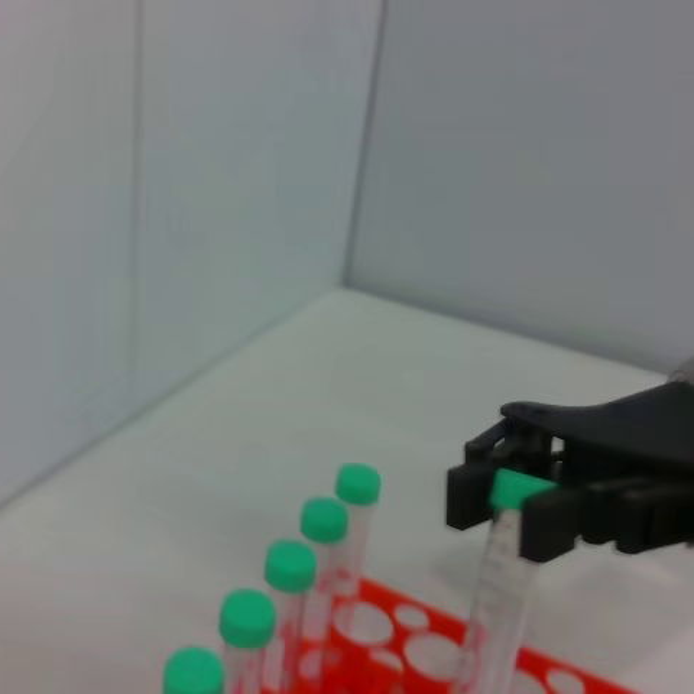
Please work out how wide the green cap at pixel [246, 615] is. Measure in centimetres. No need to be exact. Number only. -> 2
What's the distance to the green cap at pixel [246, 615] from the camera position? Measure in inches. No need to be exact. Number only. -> 13
